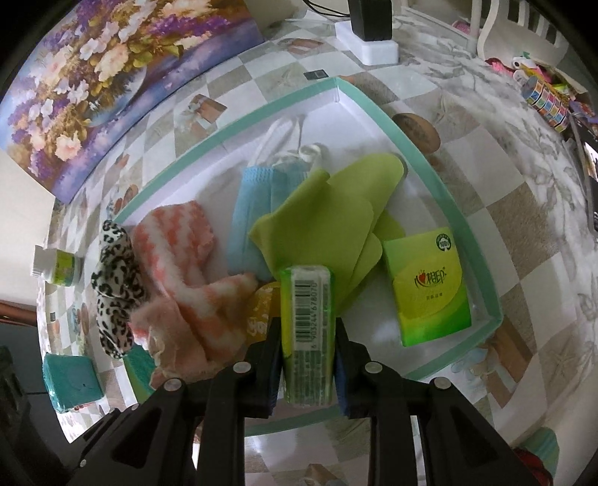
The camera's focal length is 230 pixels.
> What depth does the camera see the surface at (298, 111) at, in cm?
17.9
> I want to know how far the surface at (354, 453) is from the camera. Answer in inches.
4.9
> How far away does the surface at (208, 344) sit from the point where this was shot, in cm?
11.1
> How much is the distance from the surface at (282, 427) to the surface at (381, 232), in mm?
143
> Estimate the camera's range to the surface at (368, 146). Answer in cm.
16.5
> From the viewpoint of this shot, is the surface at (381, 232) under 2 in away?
no
